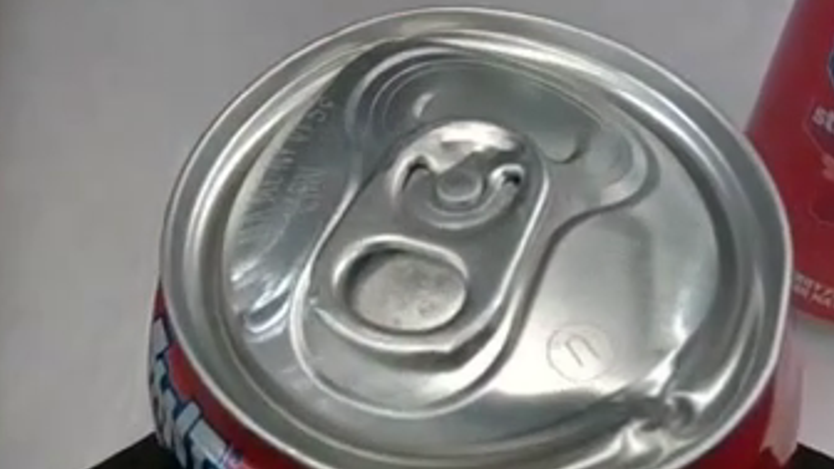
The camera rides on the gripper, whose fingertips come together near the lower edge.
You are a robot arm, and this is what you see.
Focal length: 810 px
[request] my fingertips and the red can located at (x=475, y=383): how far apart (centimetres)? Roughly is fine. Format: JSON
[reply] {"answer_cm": 4}
